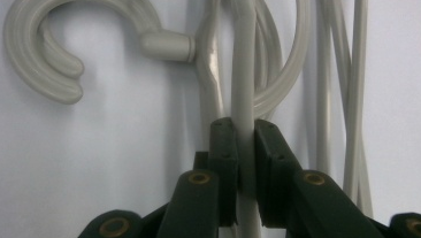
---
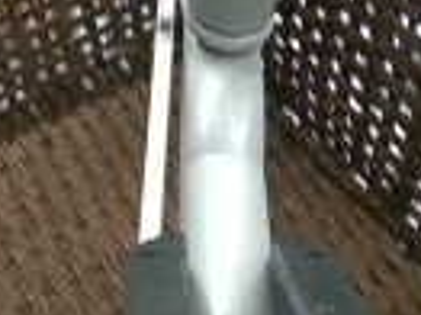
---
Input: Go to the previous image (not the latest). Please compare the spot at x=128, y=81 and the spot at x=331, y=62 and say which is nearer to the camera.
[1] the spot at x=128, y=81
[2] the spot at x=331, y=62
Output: 1
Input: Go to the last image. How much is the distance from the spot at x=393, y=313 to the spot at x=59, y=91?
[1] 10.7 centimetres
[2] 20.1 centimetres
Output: 2
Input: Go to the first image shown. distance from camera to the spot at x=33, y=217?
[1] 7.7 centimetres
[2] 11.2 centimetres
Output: 2
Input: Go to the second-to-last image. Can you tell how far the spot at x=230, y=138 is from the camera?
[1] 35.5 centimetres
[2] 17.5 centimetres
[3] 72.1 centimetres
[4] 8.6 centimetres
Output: 4
